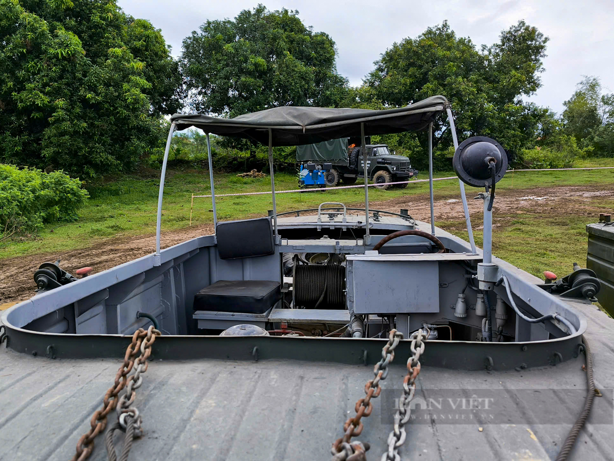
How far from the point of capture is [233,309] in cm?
382

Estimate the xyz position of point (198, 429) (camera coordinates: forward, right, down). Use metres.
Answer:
(1.43, -0.33, 0.60)

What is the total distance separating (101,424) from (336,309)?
9.62 ft

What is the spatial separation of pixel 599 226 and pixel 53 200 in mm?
11223

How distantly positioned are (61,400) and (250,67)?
19868 millimetres

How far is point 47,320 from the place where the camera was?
8.16 ft

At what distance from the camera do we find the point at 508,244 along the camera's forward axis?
8.48 m

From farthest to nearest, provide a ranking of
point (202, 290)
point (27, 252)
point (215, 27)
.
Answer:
point (215, 27) > point (27, 252) > point (202, 290)

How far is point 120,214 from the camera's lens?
1260 centimetres

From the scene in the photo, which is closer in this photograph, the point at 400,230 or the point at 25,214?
the point at 400,230

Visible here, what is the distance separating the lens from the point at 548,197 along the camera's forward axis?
1408 cm

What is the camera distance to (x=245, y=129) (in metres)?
3.89

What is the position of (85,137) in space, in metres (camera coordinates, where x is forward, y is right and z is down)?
(13.58, -6.30, -2.63)

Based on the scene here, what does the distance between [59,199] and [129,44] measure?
896cm

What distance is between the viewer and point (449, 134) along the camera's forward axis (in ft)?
74.7

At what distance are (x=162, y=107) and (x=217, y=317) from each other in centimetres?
2004

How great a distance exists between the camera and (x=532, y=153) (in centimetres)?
2403

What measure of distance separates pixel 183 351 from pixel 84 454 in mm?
626

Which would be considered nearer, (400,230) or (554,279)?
(554,279)

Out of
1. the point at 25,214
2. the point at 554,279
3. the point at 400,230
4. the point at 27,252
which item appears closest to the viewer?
the point at 554,279

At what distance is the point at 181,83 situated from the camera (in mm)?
21797

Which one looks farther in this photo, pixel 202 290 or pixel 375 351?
pixel 202 290

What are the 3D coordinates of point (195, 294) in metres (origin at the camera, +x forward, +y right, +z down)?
(4.20, -0.99, 0.56)
